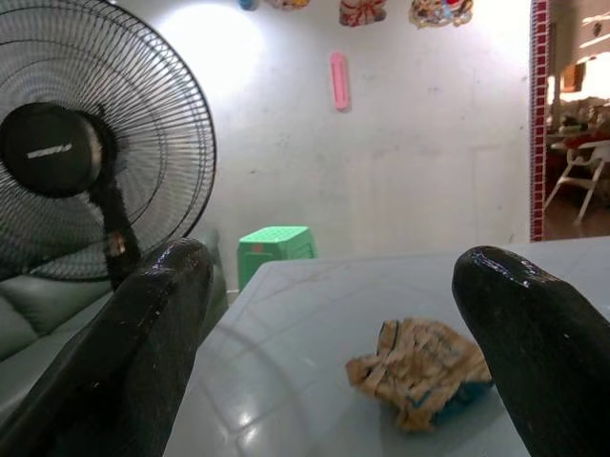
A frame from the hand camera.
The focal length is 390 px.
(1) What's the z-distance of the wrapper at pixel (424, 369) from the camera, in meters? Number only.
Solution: 0.331
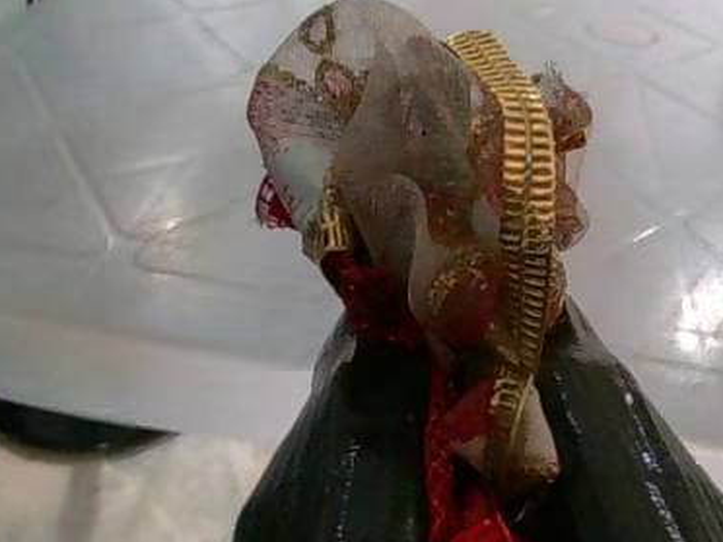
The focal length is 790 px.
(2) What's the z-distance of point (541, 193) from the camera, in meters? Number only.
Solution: 0.066
